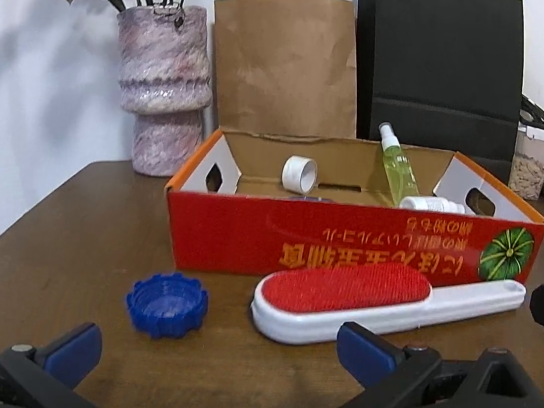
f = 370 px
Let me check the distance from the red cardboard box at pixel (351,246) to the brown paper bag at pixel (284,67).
321 mm.
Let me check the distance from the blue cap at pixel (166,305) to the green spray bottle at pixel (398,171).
308 mm.
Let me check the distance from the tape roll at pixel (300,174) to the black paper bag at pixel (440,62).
265 mm.
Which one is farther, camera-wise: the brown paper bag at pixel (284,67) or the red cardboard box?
The brown paper bag.
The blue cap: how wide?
52 mm.
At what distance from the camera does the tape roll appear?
430 mm.
